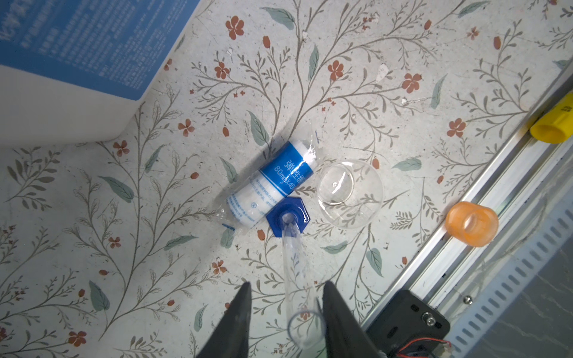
Point (425, 279): more than 5.3 inches from the lens or not? Return a boolean. True
Work out how far point (237, 24) is from the camera's viewpoint. I need it in inches. Just the number. 7.0
What's the range from the camera to the round flask at (350, 193) in inches? Just the number. 8.0
Not the pixel distance, the real one: how far is the round flask at (350, 193) from point (237, 24) in inches? Just the number. 7.0
what depth is point (514, 289) at
I need it in inches. Just the number. 9.0
